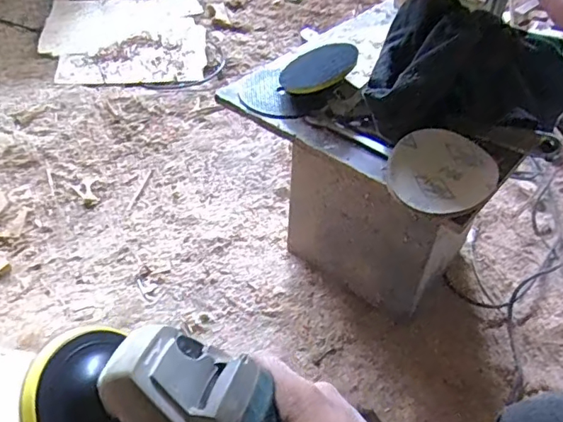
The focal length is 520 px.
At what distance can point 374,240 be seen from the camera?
26.86 inches

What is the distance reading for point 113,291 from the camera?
773mm

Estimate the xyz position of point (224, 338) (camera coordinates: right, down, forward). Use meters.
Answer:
(-0.080, 0.180, 0.731)

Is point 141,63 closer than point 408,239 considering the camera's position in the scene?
No

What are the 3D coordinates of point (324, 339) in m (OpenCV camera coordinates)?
(0.061, 0.181, 0.728)

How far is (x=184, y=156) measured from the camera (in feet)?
3.182

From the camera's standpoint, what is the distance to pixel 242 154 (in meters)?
0.978

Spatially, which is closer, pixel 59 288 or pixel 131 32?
pixel 59 288

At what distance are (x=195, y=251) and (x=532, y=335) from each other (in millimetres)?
527

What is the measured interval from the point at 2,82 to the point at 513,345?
1078 millimetres

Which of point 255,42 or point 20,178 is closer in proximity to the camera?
point 20,178

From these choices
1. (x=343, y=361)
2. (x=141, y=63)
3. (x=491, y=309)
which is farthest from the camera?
(x=141, y=63)

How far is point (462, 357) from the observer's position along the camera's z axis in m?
0.736

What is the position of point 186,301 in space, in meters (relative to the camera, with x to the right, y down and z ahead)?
(-0.140, 0.133, 0.762)

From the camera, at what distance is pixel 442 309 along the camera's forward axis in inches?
30.85

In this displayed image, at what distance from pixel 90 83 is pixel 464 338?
87.6 cm

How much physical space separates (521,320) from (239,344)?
427mm

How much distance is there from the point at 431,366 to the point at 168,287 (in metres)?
0.397

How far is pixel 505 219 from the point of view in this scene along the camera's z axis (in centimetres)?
91.7

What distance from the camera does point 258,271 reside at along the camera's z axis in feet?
2.609

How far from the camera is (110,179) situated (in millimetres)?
943

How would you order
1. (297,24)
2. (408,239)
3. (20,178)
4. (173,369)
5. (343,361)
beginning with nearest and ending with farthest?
(173,369) → (408,239) → (343,361) → (20,178) → (297,24)

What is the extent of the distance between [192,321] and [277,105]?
0.340 metres
